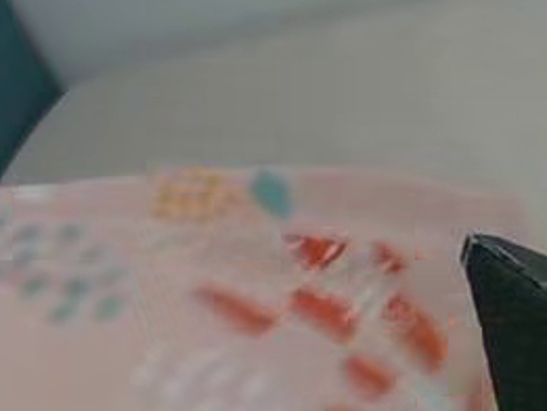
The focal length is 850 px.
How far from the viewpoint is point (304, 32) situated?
90.0 cm

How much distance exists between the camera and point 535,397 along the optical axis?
0.102m

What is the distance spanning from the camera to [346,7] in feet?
2.875

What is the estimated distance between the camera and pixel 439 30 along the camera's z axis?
2.776 ft

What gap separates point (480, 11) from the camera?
33.39 inches

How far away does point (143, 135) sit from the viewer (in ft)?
2.920

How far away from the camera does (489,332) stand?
0.115 meters

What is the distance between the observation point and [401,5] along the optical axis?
870mm

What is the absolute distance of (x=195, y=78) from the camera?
94.3 centimetres
